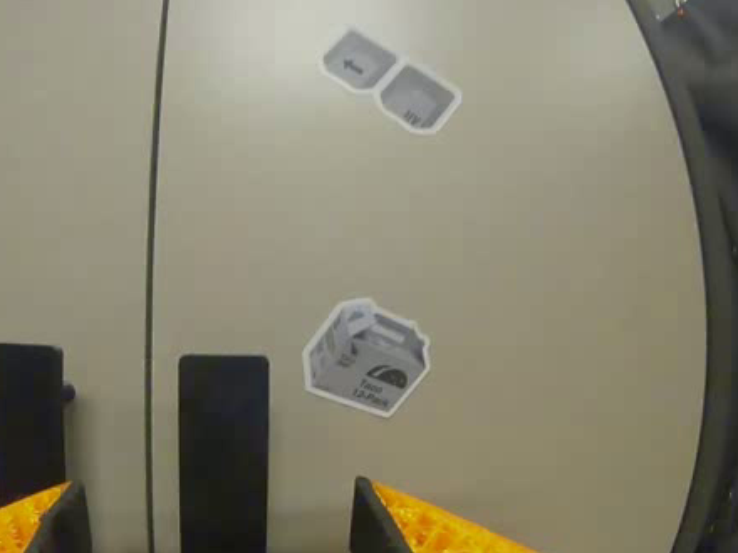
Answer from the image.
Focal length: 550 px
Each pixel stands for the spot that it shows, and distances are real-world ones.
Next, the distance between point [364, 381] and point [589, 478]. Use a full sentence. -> From point [364, 381] to point [589, 478] it is 11.4 centimeters.
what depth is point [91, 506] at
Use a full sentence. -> From the viewpoint of this photo, point [91, 506] is 17.6 centimeters away.
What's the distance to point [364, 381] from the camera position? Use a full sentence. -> The range from the camera to point [364, 381] is 19.9 centimeters.
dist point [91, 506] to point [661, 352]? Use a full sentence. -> Measured in 3D, the distance from point [91, 506] to point [661, 352] is 25.4 centimeters.
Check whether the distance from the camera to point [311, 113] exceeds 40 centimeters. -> No
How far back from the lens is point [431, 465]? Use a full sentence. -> Measured from the camera, point [431, 465] is 19.8 centimeters away.
